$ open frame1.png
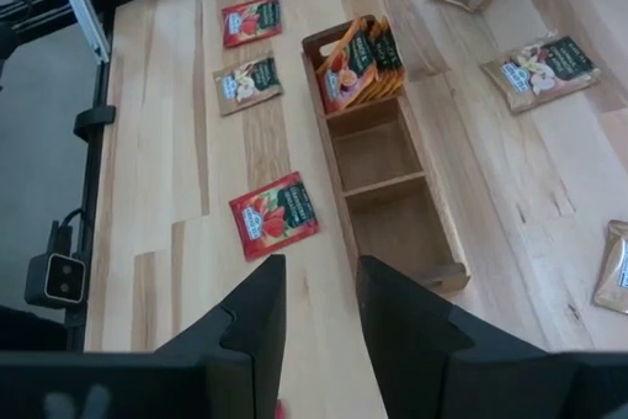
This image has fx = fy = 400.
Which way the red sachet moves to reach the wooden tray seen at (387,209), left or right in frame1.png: right.
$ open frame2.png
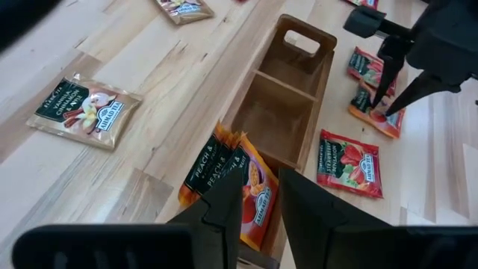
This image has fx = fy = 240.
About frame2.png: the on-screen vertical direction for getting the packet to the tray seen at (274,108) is up
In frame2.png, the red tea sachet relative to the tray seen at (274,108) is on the right.
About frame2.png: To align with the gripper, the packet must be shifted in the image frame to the left.
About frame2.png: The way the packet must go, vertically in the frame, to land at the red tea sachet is up.
